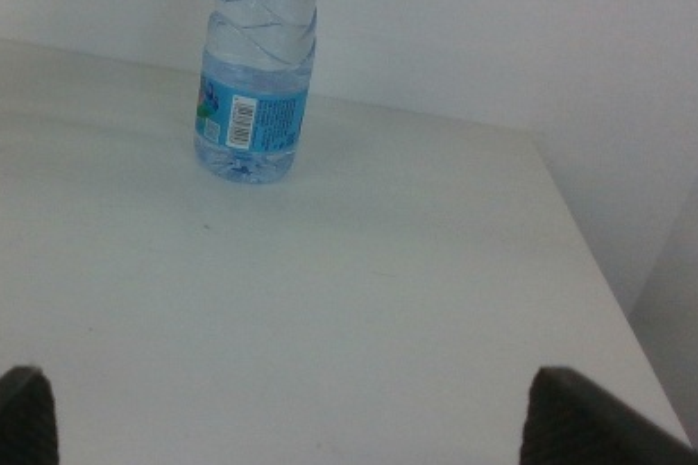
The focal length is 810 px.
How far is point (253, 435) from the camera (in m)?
0.320
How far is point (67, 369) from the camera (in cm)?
33.6
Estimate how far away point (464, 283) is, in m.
0.443
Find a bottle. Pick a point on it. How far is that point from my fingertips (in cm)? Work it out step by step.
Where the fingertips would meet: pixel (297, 419), depth: about 11.9 cm
Bottle: pixel (258, 54), depth: about 45.1 cm
Ahead = object depth - fingertip depth = 45.1 - 11.9 = 33.2 cm
Right of the fingertips: about -0.3 cm
Down from the fingertips: about -11.5 cm
Distance = sqrt(ahead^2 + right^2 + down^2) = sqrt(33.2^2 + (-0.3)^2 + (-11.5)^2) = 35.1 cm
